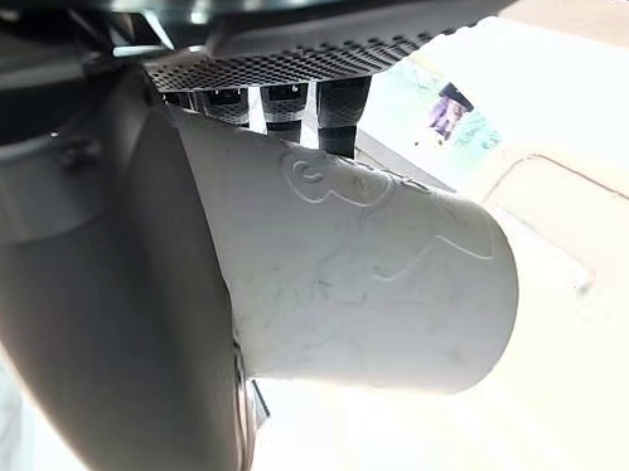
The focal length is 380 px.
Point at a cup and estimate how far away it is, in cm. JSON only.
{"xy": [366, 277], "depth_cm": 7.7}
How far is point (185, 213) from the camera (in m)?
0.062
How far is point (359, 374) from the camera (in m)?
0.083
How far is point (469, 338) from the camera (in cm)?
8.2
